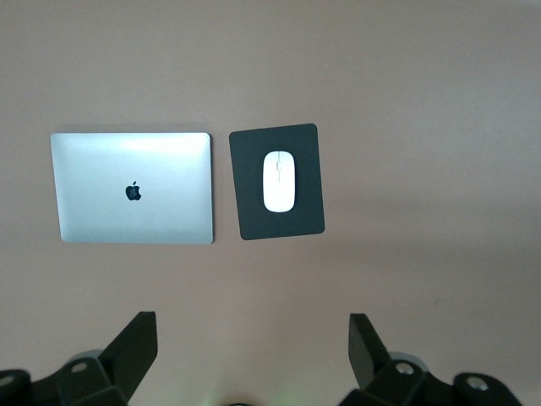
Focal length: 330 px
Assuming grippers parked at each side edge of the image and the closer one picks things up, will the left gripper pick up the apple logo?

yes

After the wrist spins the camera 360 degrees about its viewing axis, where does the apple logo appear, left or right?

left

